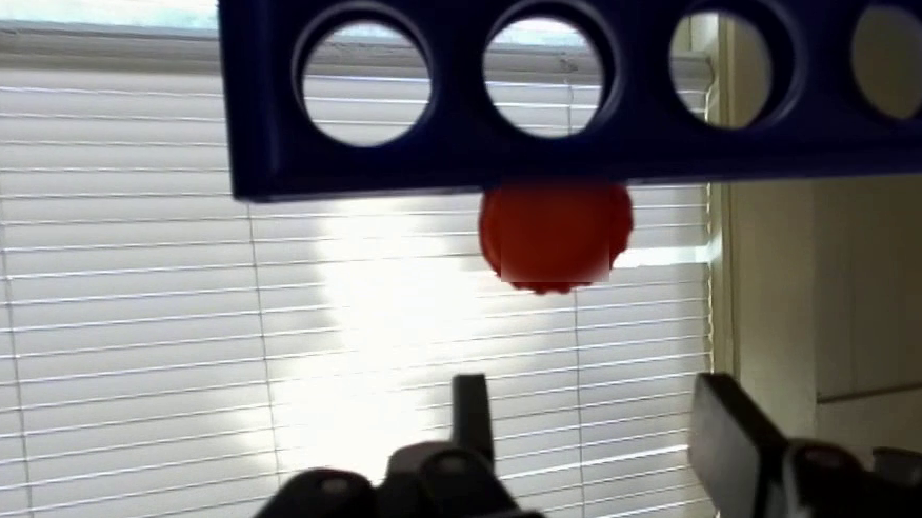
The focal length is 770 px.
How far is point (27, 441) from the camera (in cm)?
63.7
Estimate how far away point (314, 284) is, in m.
0.721
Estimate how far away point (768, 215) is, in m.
0.830
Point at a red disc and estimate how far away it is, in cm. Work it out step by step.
Position in the image: (557, 226)
Edges: (480, 240), (630, 235)
Apparent size = sqrt((630 - 480)^2 + (240 - 235)^2) = 150 px
Real size ≈ 2.9 cm
Distance from the camera = focal length * real size / apparent size = 770 * 2.9 / 150 = 14.9 cm
